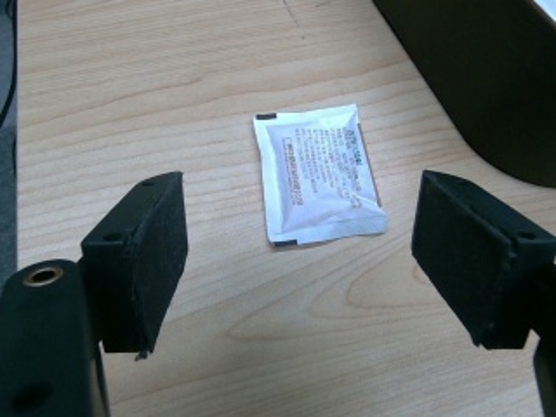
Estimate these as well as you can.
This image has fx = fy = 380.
Q1. At what distance from the camera does the white packet at [317, 174] appear in centimetres? Not visible? Then just say 'unknown'.
A1. 16.7 centimeters

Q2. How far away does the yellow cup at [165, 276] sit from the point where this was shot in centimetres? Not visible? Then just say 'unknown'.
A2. unknown

Q3. Can you tell how far point [430, 221] is from the camera in centimetres?
A3. 10.0 centimeters

